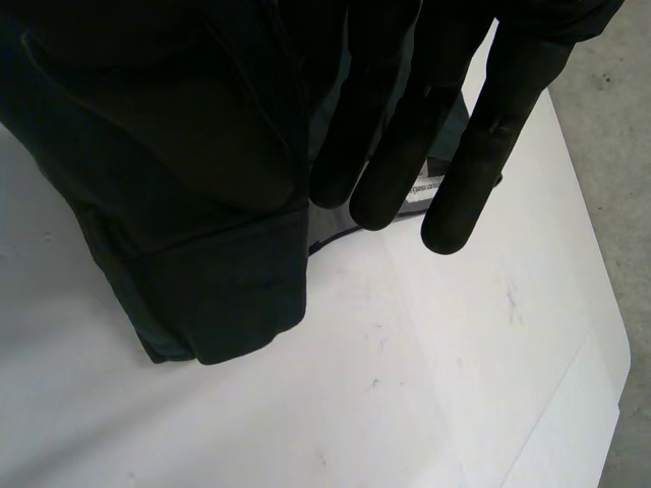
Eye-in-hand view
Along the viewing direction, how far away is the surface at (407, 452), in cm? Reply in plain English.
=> The surface at (407, 452) appears at a camera distance of 24.6 cm.
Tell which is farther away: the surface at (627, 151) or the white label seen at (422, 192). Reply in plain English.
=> Between the surface at (627, 151) and the white label seen at (422, 192), the object deeper in the scene is the surface at (627, 151).
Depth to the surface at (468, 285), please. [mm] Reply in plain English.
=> The surface at (468, 285) is at a depth of 336 mm.
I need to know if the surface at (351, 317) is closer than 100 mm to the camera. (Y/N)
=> N
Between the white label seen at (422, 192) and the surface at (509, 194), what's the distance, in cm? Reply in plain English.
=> distance from the white label seen at (422, 192) to the surface at (509, 194) is roughly 17.4 cm
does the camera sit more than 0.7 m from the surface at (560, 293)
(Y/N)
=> N
